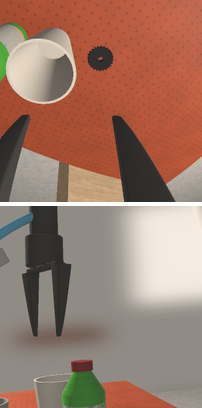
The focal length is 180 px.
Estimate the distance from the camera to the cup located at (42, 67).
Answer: It's about 25.1 cm away.
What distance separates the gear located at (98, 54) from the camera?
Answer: About 27.8 cm from the camera.
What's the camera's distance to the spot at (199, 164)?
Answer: About 233.4 cm from the camera.
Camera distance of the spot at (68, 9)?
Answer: It's 24.1 cm away.
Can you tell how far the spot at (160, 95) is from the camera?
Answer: It's 34.7 cm away.
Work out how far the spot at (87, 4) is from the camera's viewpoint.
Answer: About 23.9 cm from the camera.
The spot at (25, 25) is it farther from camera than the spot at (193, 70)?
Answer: Nope.
